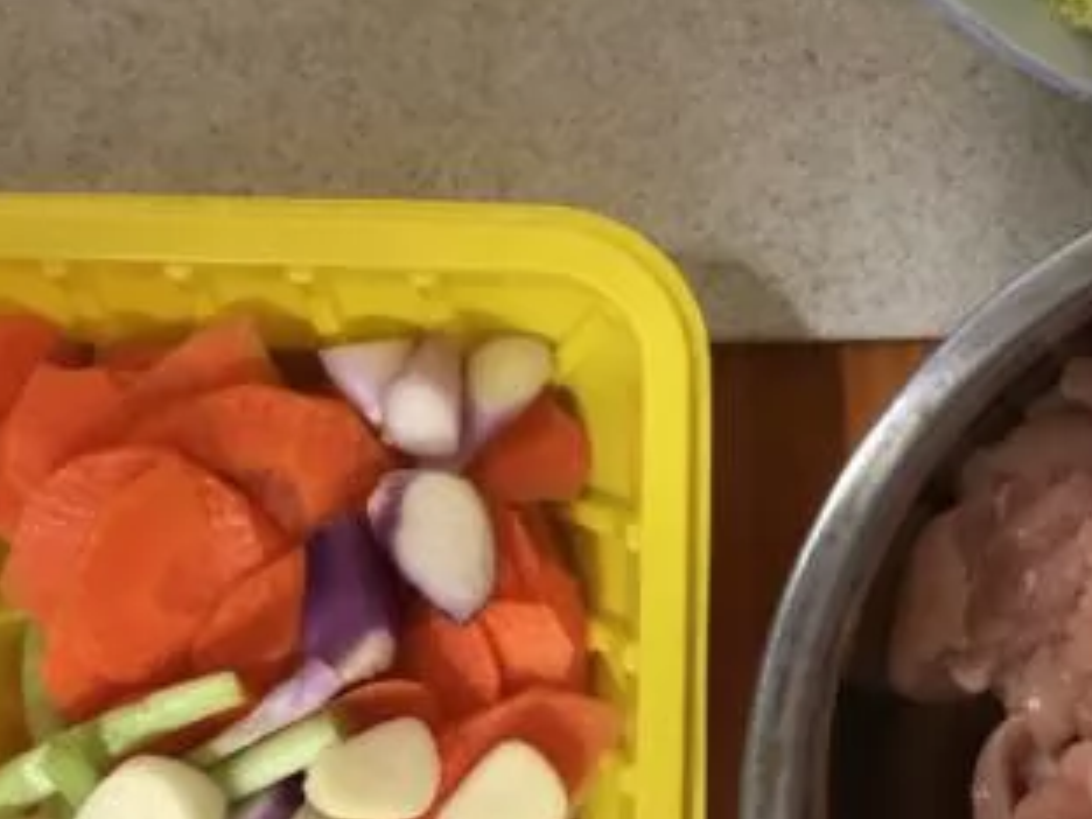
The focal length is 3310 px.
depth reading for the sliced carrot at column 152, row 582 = 50.2 cm
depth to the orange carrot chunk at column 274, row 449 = 51.1 cm
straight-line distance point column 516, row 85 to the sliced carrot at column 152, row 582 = 10.8 cm
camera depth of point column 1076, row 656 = 52.3 cm
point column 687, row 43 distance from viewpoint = 56.2 cm
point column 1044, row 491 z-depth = 52.8 cm
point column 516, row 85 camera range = 56.1 cm
